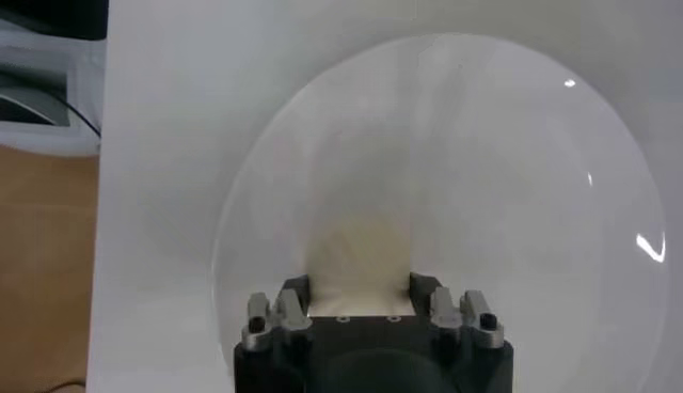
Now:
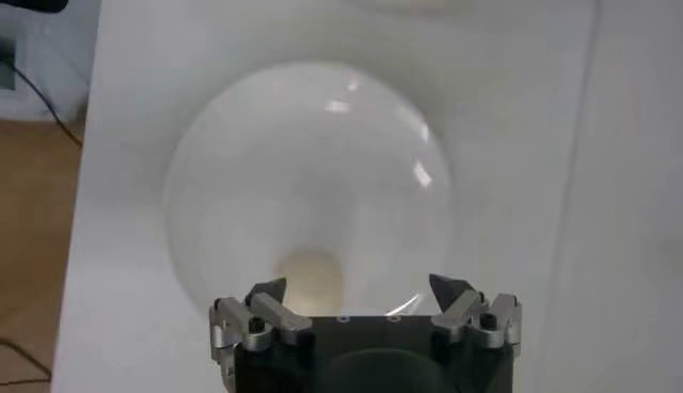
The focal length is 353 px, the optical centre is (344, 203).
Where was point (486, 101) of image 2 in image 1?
out of view
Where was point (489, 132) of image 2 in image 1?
out of view
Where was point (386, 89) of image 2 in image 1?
[551, 65]
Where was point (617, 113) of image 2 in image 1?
out of view
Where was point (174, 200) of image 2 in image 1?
[229, 275]
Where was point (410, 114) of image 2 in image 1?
[591, 104]
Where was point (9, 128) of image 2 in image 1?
[73, 165]
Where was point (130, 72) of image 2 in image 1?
[156, 82]
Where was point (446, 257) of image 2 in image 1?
[654, 329]
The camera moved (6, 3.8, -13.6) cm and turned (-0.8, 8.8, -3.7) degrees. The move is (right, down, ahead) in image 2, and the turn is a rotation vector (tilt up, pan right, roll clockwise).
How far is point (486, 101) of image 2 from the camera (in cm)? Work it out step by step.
Same point in image 1: out of view, so can't triangulate
Estimated depth ≈ 44.9 cm
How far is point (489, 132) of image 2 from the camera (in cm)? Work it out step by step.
Same point in image 1: out of view, so can't triangulate
Estimated depth ≈ 45.3 cm
